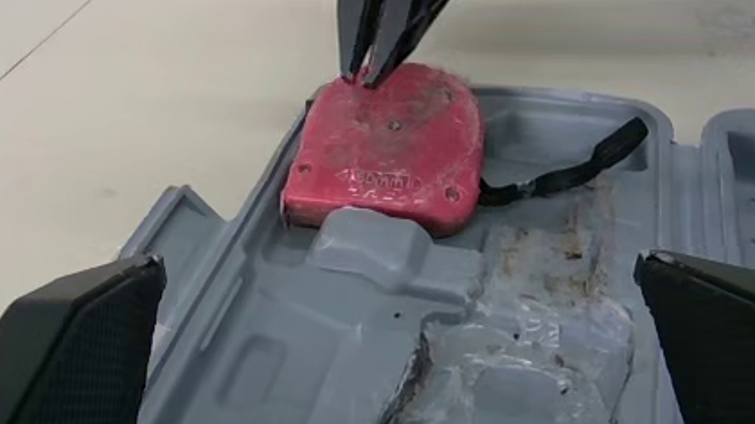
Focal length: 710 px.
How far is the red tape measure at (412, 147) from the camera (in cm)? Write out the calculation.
Actual span ~ 6.1 cm
Opposite edges: (301, 140), (484, 153)
Apparent span = sqrt((484 - 301)**2 + (153 - 140)**2) = 183 px
Distance from the camera = focal length * actual span / apparent span = 710 * 6.1 / 183 = 23.7 cm
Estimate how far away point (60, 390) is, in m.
0.067
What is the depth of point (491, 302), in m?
0.197
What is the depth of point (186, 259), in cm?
21.4
